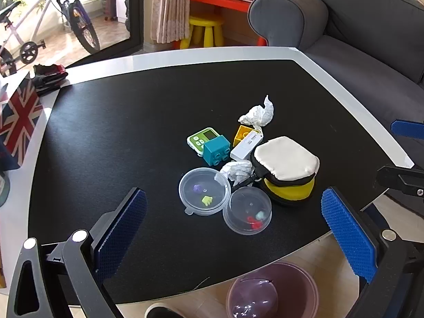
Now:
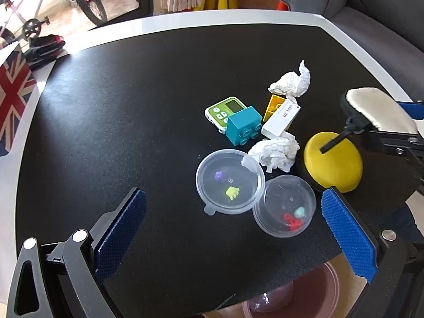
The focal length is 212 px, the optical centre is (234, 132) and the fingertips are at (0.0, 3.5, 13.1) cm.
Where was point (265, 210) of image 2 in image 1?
[231, 213]
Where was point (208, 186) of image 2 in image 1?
[188, 195]
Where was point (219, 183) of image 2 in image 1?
[196, 193]
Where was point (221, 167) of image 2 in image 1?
[198, 181]
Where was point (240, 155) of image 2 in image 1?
[213, 173]
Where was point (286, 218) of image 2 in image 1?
[249, 220]
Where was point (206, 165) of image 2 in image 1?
[187, 179]
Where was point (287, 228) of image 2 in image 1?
[250, 227]
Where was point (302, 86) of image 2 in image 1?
[266, 117]
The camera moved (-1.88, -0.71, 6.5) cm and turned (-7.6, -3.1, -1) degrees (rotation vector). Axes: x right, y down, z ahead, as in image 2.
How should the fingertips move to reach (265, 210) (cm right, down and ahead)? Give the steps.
Same point in image 1: (231, 213)
Lens distortion: small
With the camera's turn undone = (231, 213) rotated by (7.6, 3.1, 1) degrees = (241, 182)
Disparity in y = 182 − 210 = -28 px
Pixels from centre = 182 − 132 = 50 px
Depth = (focal length × move down − pixels from centre × move ahead) / disparity = (212 × (-0.71) − 50 × 6.5) / (-28) = (-150.52 − 325) / (-28) = -475.52 / (-28) = 17.0 cm
Right of the camera ≈ 2.6 cm
Down from the camera ≈ 6.6 cm
Offset = (right, down, depth) − fingertips = (2.6, 6.6, 17.0) − (0.0, 3.5, 13.1) = (2.6, 3.1, 3.9) cm
Would the fingertips close on that exact spot? no
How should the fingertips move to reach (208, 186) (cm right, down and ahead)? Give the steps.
Same point in image 1: (188, 195)
Lens distortion: too large to triangulate
Estimated depth ≈ 19.0 cm
Right of the camera ≈ -2.4 cm
Down from the camera ≈ 5.0 cm
Offset = (right, down, depth) − fingertips = (-2.4, 5.0, 19.0) − (0.0, 3.5, 13.1) = (-2.4, 1.5, 5.9) cm
Would the fingertips close on that exact spot? no
